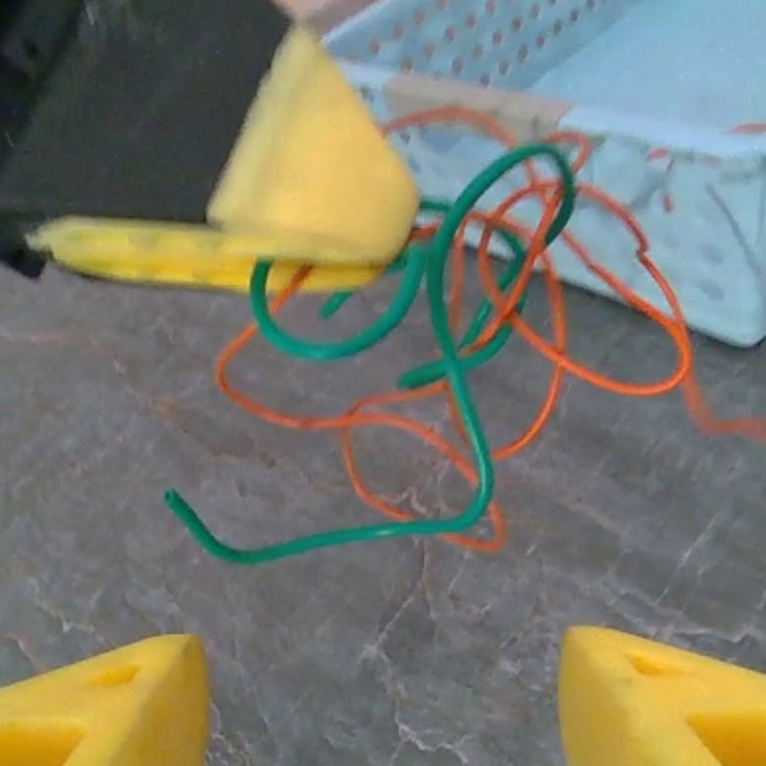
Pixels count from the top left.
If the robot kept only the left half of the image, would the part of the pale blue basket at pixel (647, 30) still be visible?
No

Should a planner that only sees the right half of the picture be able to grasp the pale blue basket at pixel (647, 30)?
Yes

